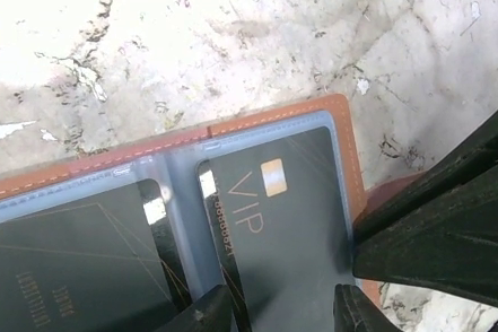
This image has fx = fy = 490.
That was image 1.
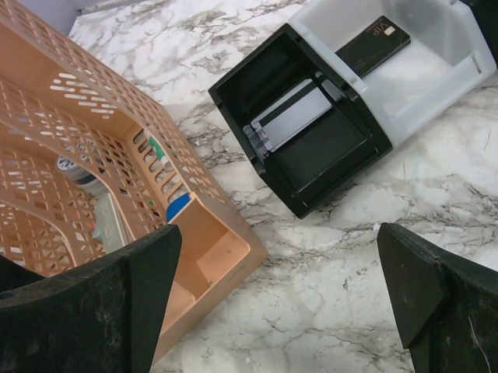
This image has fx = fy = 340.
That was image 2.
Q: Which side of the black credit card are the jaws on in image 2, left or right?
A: Left
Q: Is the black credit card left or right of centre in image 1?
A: Left
